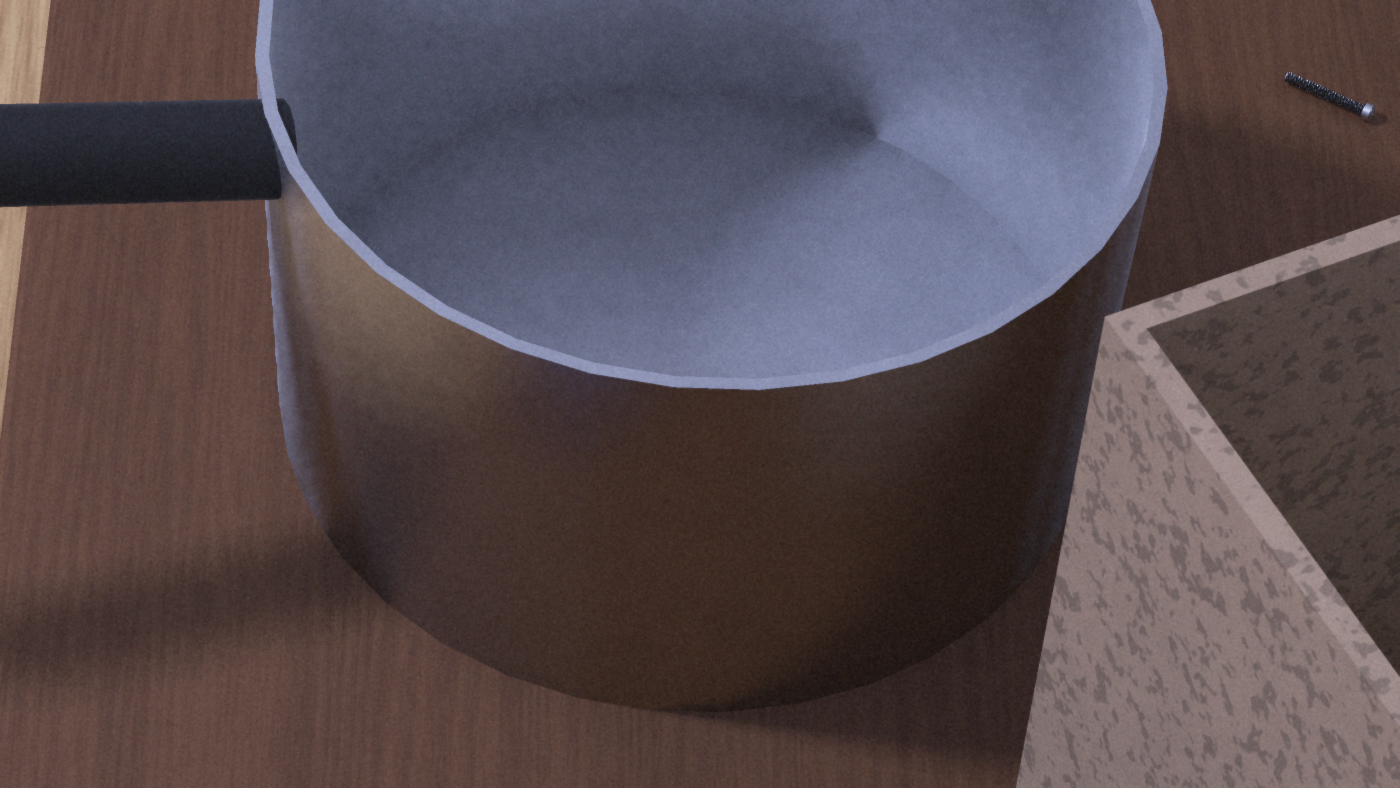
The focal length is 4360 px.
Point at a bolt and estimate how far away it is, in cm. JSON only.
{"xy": [1332, 96], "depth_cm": 111.5}
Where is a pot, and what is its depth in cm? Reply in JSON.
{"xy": [673, 261], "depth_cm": 106.4}
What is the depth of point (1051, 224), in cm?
105.4
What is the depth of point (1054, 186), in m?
1.047
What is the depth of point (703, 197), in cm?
107.9
